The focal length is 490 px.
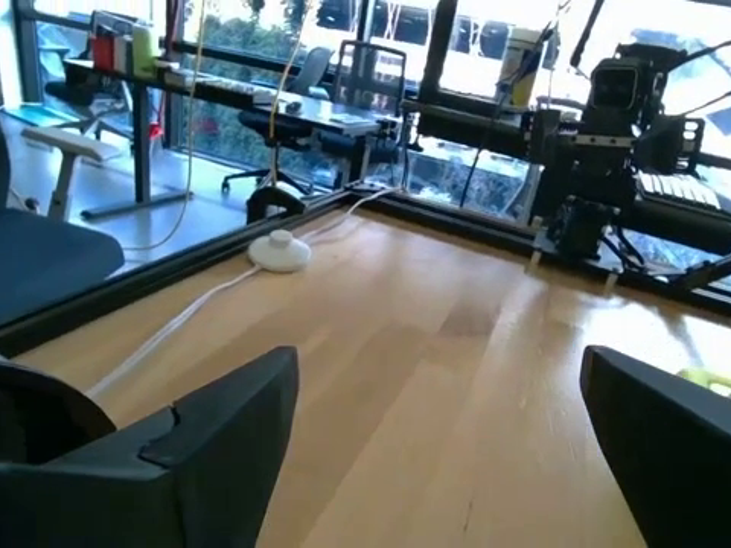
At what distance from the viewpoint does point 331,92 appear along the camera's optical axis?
339.7 cm

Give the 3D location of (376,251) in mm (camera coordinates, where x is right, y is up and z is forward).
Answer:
(16, 29, 651)

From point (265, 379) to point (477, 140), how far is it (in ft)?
3.530

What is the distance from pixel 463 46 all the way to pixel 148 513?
133.9 cm

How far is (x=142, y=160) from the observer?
325.8 centimetres

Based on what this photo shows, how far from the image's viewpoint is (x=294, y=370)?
10.2cm

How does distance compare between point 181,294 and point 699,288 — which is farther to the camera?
point 699,288

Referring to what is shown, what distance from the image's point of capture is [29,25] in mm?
4210

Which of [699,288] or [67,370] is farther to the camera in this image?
[699,288]

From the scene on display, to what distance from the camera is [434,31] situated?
3.693 ft

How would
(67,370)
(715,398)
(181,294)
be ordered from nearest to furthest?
(715,398)
(67,370)
(181,294)

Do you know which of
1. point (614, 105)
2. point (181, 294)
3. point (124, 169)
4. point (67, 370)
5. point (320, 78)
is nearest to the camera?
point (67, 370)

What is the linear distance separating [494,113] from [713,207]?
484 mm

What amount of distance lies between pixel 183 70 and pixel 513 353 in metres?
2.739

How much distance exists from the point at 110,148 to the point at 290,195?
3.787 feet

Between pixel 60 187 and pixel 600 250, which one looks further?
pixel 60 187

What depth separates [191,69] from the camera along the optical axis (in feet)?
8.984

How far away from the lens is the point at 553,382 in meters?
0.431

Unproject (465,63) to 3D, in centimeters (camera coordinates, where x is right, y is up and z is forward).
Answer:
(23.8, 50.1, 116.5)

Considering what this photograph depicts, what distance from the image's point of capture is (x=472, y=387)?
0.405m

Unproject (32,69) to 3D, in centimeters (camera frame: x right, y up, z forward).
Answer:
(-285.3, 176.0, 431.2)

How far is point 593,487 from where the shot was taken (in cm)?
32.0

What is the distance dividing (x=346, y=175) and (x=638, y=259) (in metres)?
2.080
